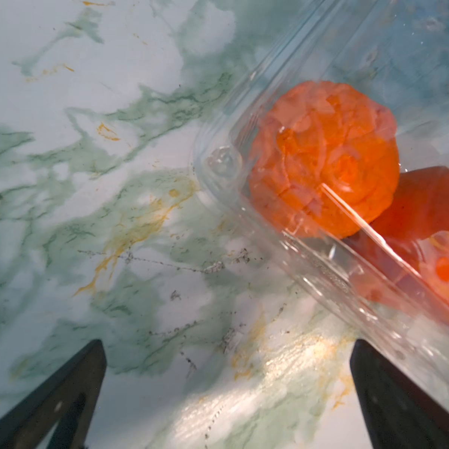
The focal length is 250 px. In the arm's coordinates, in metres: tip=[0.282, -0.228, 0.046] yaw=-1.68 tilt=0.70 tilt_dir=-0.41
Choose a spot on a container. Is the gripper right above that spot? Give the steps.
Container: pixel (225, 159)
Going straight down, the gripper lands at: (205, 328)
Gap right in the picture ≈ 0.012 m
Gap up in the picture ≈ 0.088 m
Picture right, in the arm's axes = (cos(yaw), sin(yaw)) = (cos(-1.68), sin(-1.68)) = (-0.109, -0.994)
Picture up, in the arm's axes = (-sin(yaw), cos(yaw)) = (0.994, -0.109)
Move = gap right · picture right + gap up · picture up = 0.012 · (-0.109, -0.994) + 0.088 · (0.994, -0.109) = (0.086, -0.022) m
Target = tip + move = (0.282, -0.228) + (0.086, -0.022) = (0.368, -0.250) m
Distance to move = √(0.086² + (-0.022)²) = 0.089 m
Lined up (within 0.02 m)? 0.089 ≥ 0.02, so no
